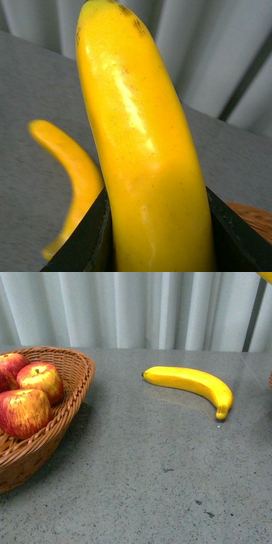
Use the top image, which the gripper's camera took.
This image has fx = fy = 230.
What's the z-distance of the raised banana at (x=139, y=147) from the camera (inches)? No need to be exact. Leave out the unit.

3

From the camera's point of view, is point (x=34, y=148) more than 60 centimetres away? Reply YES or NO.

NO.

